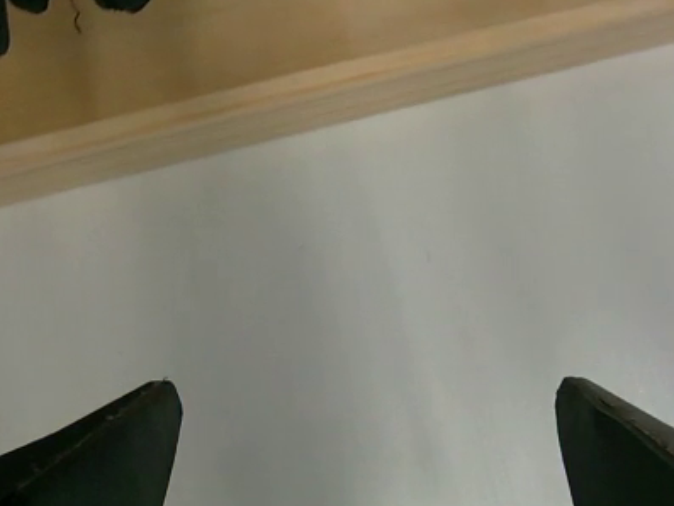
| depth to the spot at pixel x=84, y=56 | 0.496 m |
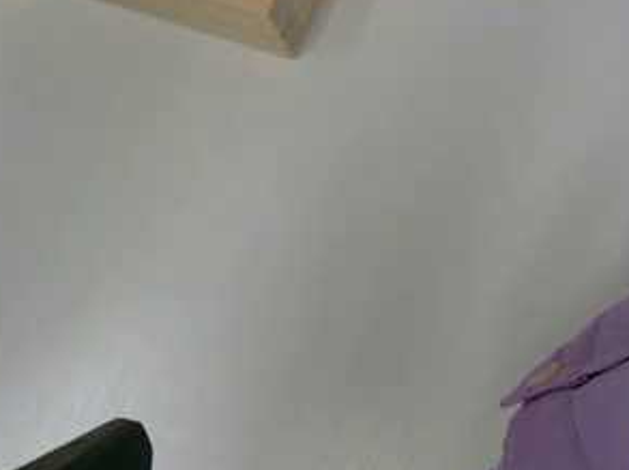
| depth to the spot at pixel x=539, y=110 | 0.461 m |
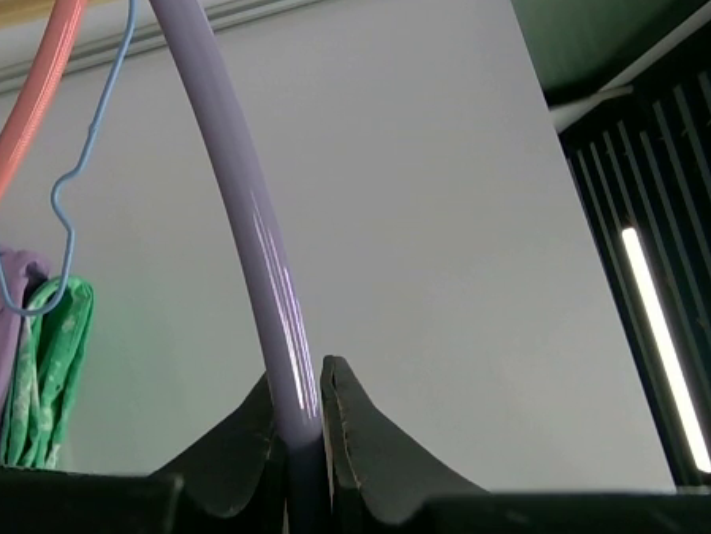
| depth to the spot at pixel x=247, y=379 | 0.902 m |
